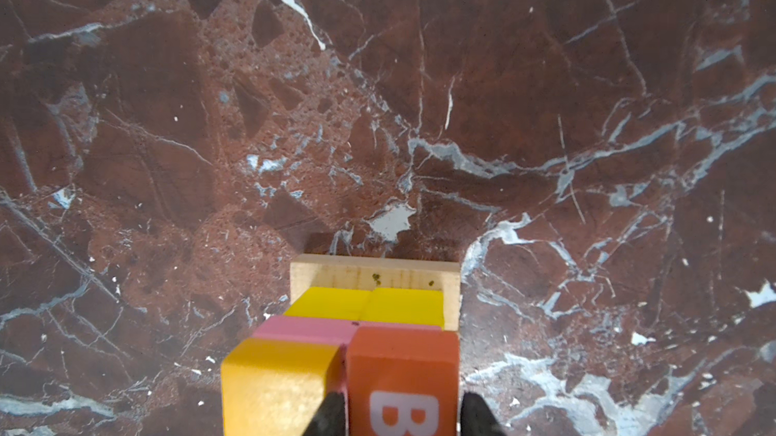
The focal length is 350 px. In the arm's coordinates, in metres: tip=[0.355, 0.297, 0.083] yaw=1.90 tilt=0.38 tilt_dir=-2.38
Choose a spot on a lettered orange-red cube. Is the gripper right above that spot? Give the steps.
Lettered orange-red cube: pixel (402, 363)
Spot straight below the gripper: (394, 410)
Error right in the picture ≈ 0.002 m
Error up in the picture ≈ 0.013 m
Picture right, in the arm's axes = (cos(yaw), sin(yaw)) = (cos(1.90), sin(1.90)) = (-0.323, 0.946)
Picture up, in the arm's axes = (-sin(yaw), cos(yaw)) = (-0.946, -0.323)
Move = error right × picture right + error up × picture up = 0.002 × (-0.323, 0.946) + 0.013 × (-0.946, -0.323) = (-0.013, -0.002) m
Target = tip + move = (0.355, 0.297) + (-0.013, -0.002) = (0.342, 0.295) m
Distance to move = √((-0.013)² + (-0.002)²) = 0.013 m
Lined up (within 0.02 m)? 0.013 < 0.02, so yes
